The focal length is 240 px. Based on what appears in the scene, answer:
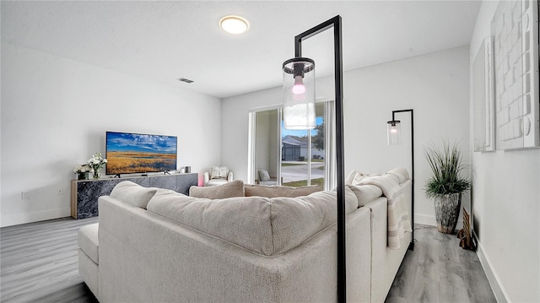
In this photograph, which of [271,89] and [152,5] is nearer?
[152,5]

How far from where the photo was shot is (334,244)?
95 cm

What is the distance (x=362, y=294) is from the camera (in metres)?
1.24

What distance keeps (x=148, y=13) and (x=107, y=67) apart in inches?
91.0

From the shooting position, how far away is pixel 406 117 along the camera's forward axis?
155 inches

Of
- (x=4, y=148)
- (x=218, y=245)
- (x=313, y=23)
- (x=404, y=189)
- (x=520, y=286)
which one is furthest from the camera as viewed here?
(x=4, y=148)

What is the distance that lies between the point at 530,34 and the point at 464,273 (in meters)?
1.97

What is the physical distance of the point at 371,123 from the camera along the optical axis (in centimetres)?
425

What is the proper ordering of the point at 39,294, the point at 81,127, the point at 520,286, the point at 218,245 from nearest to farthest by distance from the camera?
1. the point at 218,245
2. the point at 520,286
3. the point at 39,294
4. the point at 81,127

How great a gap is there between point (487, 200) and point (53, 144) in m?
5.76

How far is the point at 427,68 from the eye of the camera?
3768 millimetres

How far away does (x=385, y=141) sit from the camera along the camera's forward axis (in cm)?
412

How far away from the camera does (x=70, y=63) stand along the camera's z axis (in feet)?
13.3

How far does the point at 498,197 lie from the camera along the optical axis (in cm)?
190

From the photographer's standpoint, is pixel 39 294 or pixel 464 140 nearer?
pixel 39 294

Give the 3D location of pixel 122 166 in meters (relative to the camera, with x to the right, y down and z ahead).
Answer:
(-2.79, 0.29, 4.60)

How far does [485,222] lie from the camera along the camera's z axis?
229 centimetres

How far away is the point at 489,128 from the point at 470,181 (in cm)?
165

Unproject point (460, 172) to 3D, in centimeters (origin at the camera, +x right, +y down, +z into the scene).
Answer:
(273, 30, 349)

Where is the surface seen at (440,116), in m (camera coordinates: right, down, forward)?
(2.57, -0.53, 3.65)

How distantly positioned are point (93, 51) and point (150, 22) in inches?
59.0

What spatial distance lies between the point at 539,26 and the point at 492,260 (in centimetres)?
180
